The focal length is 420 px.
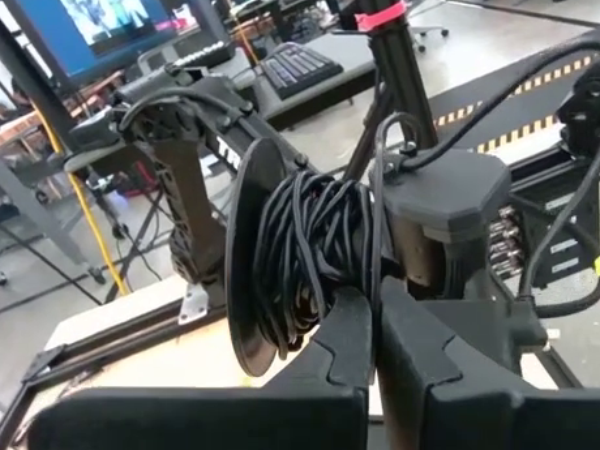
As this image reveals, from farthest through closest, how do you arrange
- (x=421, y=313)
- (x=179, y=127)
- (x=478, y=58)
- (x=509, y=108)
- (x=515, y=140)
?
(x=478, y=58)
(x=509, y=108)
(x=515, y=140)
(x=179, y=127)
(x=421, y=313)

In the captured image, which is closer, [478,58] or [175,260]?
[175,260]

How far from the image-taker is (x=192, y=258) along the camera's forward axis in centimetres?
59.0

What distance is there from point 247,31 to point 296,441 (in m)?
3.487

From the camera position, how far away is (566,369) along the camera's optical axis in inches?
15.83

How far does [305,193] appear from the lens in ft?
0.399

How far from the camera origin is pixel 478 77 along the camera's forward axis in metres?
2.721

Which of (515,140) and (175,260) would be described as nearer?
(175,260)

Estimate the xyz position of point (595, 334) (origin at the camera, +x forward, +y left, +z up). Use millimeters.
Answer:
(1111, -830, -308)

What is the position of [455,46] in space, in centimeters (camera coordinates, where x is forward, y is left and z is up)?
(343.7, -130.5, 149.5)

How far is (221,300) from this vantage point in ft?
2.285

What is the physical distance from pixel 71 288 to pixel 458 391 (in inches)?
129.38

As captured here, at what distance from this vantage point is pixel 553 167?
2.049 ft

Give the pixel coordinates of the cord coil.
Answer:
(311, 236)

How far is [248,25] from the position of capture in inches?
124.40

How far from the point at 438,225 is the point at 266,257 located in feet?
0.399

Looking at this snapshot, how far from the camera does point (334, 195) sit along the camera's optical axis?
12.1 centimetres

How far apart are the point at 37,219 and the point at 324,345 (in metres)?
3.053

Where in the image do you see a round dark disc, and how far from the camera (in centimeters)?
(245, 257), 11.8 centimeters
